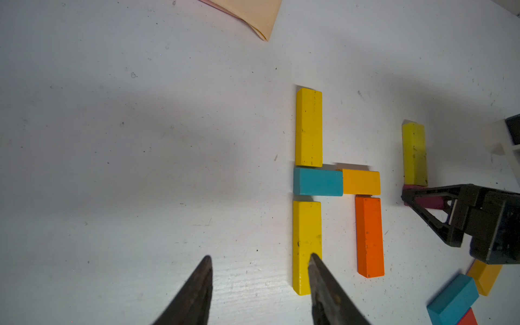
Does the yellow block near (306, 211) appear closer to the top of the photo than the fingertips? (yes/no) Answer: yes
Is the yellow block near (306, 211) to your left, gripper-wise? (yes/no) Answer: no
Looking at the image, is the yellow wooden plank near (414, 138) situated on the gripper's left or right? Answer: right
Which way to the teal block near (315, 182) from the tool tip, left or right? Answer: right
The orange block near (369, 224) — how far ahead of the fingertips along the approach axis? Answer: about 0.108 m
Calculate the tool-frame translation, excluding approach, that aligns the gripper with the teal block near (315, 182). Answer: right: 0.065 m; down: 0.029 m
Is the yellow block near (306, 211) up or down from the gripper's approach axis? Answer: down
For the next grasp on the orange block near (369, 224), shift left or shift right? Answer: right
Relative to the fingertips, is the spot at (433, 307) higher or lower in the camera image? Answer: lower
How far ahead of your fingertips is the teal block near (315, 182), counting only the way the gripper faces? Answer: about 0.115 m
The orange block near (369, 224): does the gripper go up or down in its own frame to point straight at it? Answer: down
